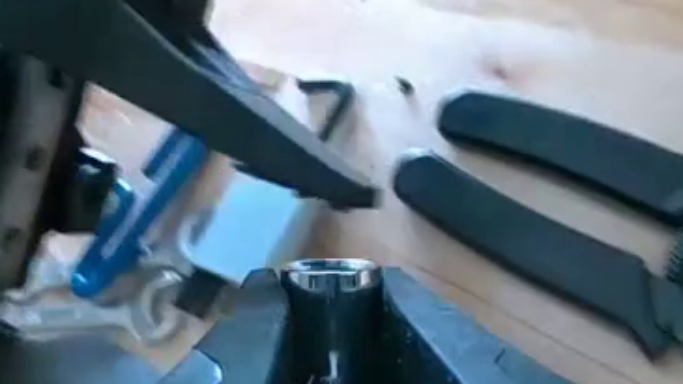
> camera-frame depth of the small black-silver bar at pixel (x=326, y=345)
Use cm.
9.3
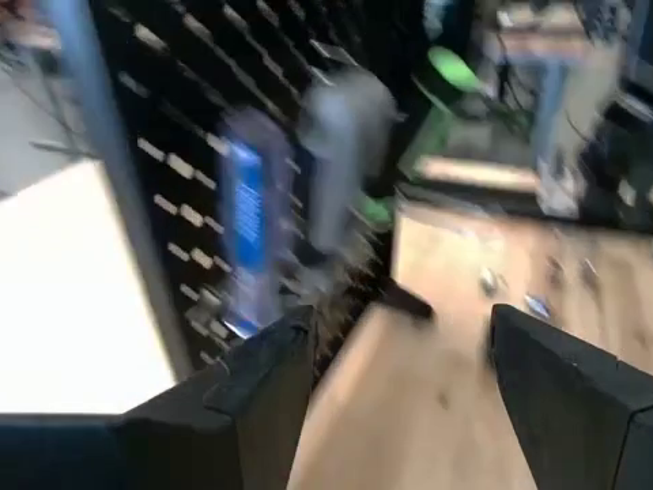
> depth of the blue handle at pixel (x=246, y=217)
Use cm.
17.4
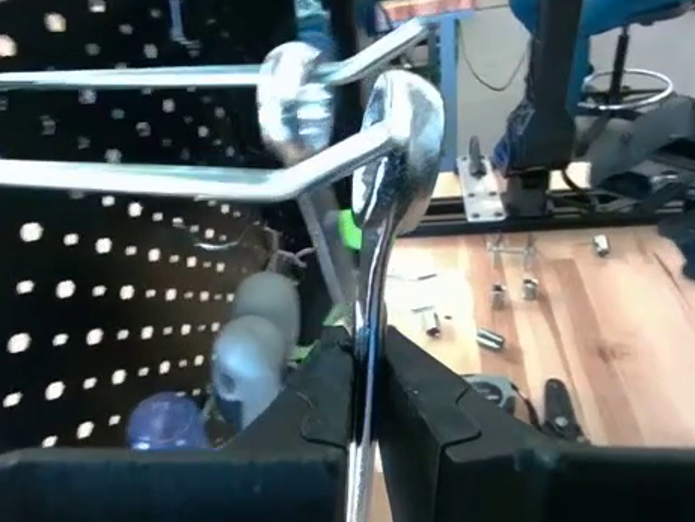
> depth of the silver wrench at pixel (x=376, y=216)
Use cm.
8.6
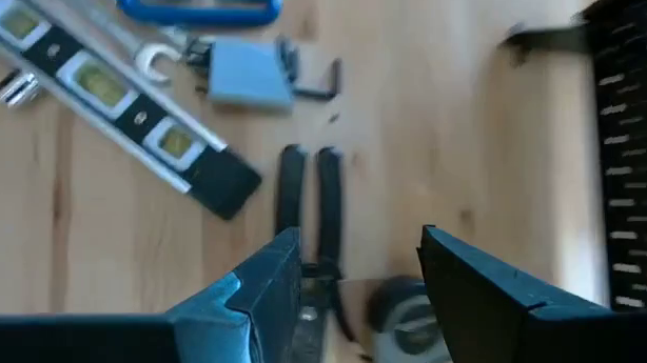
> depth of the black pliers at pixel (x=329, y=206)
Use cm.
24.0
